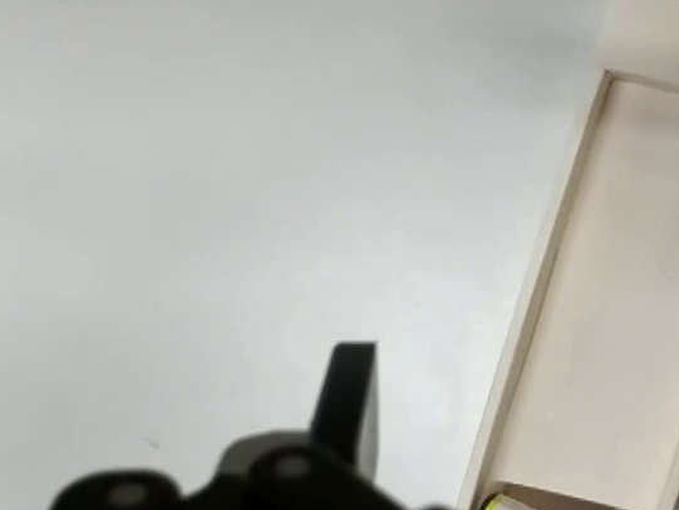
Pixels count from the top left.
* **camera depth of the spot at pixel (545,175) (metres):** 0.422
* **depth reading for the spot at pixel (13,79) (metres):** 0.520
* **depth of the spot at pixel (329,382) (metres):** 0.141
